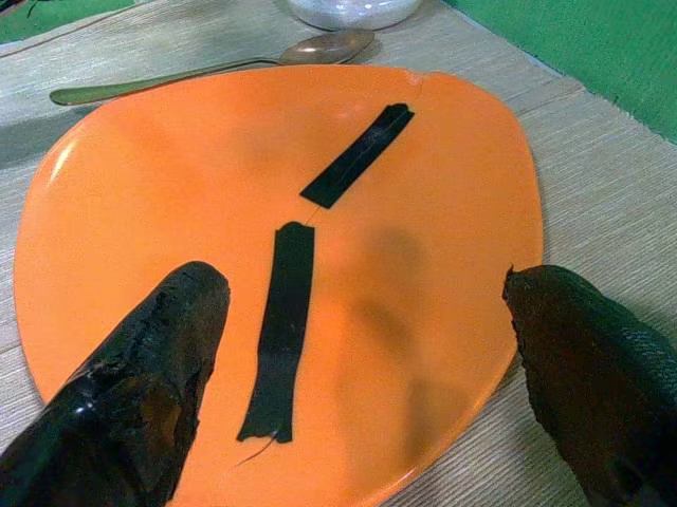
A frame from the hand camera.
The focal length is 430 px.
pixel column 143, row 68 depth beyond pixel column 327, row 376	0.129 m
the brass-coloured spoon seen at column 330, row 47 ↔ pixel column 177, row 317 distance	0.245 m
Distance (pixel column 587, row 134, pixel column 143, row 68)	0.274 m
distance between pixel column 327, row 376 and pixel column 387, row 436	0.029 m
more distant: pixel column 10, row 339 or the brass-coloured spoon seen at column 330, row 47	The brass-coloured spoon seen at column 330, row 47
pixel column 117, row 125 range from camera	0.227 m
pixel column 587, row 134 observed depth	0.224 m
